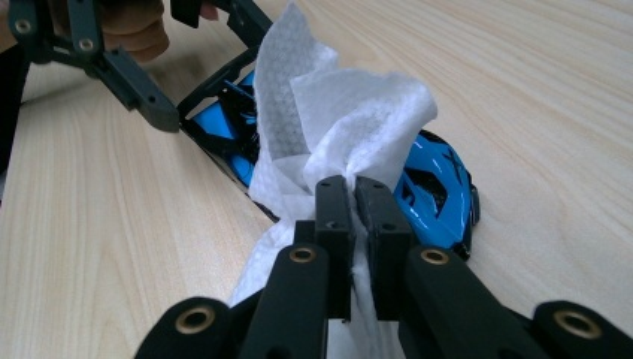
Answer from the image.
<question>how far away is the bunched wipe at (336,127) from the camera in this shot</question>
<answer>10.0cm</answer>
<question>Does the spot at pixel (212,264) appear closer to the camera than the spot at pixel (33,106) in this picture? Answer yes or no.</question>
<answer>yes</answer>
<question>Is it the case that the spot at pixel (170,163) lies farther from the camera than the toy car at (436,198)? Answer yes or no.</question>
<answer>yes</answer>
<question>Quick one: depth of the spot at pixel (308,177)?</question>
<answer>10.3cm</answer>
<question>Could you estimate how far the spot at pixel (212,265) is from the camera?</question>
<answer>14.7cm</answer>
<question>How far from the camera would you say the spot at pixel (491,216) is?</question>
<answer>12.7cm</answer>
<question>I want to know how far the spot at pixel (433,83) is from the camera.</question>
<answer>17.7cm</answer>
